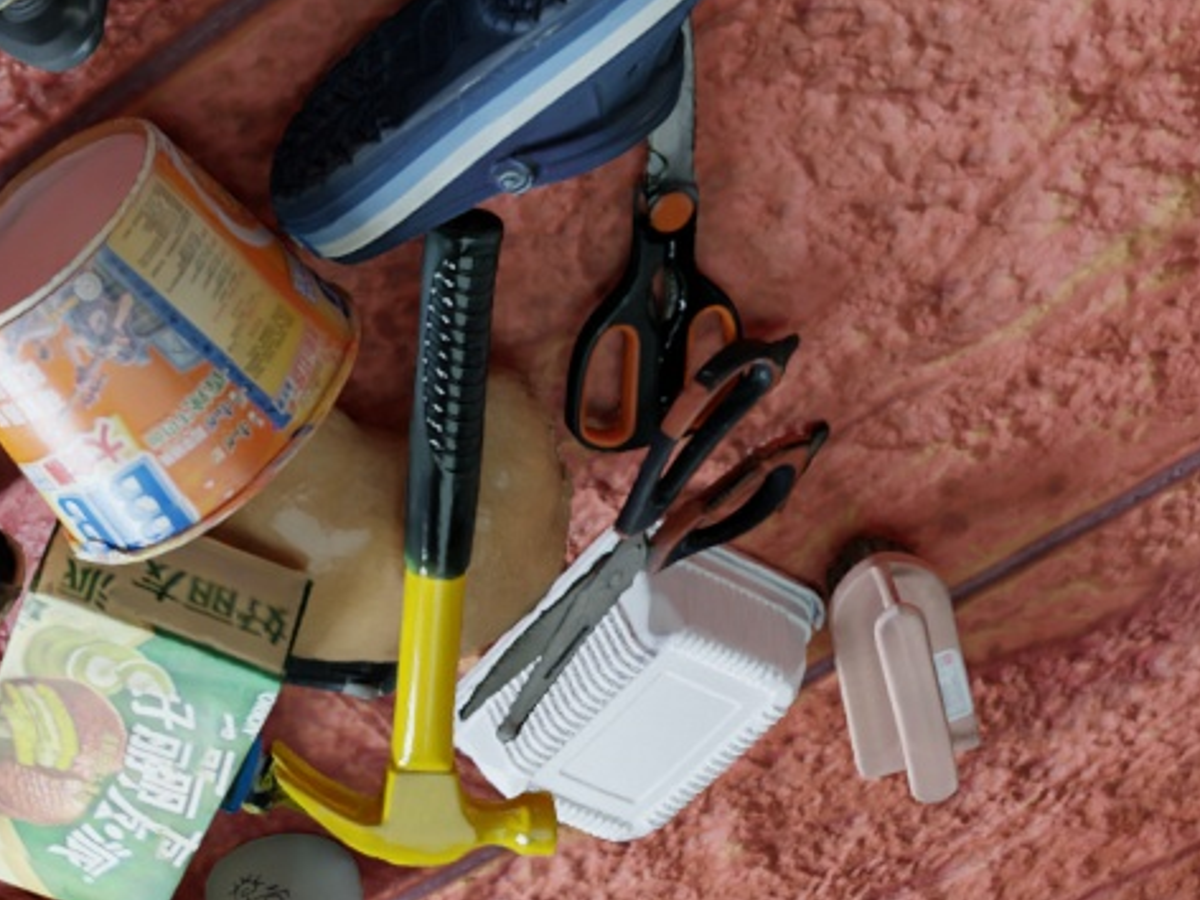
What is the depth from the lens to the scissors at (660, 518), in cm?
104.9
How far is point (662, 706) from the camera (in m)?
1.118
